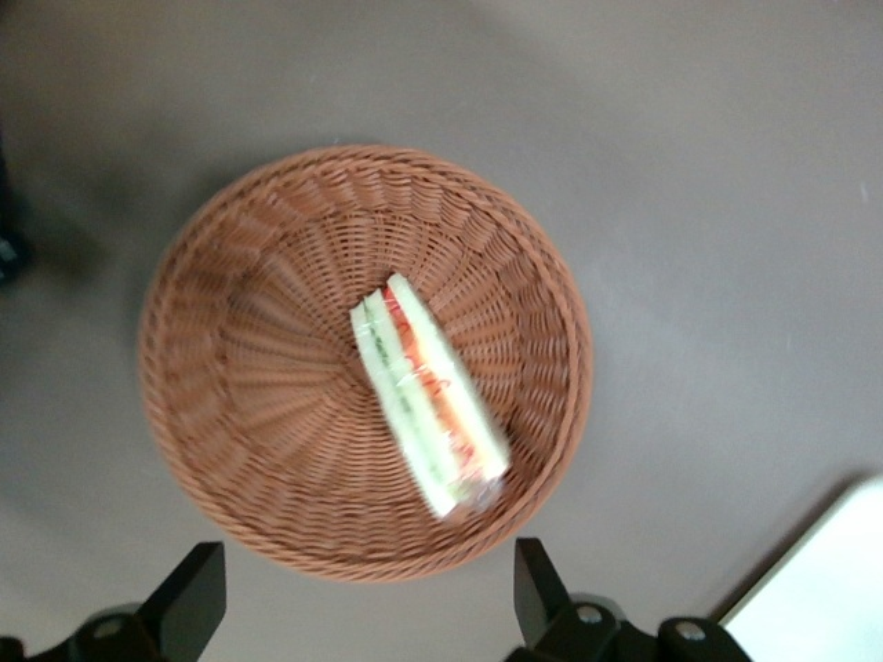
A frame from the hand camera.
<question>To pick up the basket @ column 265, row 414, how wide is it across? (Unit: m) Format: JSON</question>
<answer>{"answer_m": 0.289}</answer>
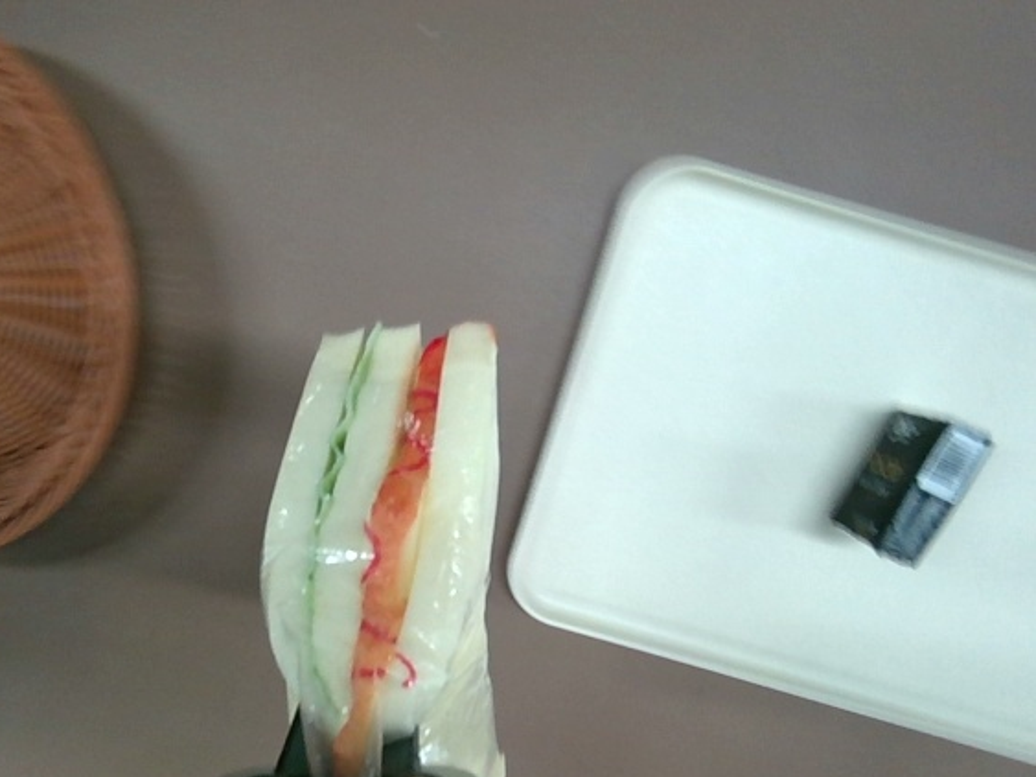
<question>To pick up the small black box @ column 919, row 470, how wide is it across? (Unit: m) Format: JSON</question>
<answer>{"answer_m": 0.052}</answer>
